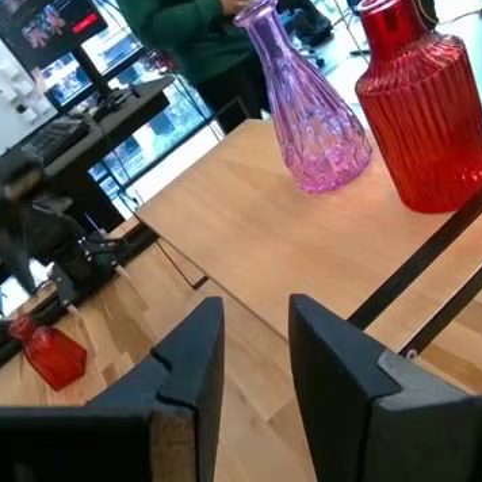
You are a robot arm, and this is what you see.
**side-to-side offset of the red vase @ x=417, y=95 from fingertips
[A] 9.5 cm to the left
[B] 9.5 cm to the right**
[B] 9.5 cm to the right

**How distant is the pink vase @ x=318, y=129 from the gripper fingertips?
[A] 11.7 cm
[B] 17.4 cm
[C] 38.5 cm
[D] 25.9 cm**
[D] 25.9 cm

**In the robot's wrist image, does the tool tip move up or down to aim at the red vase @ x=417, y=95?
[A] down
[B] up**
[B] up

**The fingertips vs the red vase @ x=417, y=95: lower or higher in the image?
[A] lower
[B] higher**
[A] lower

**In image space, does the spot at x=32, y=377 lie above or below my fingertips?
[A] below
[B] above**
[A] below

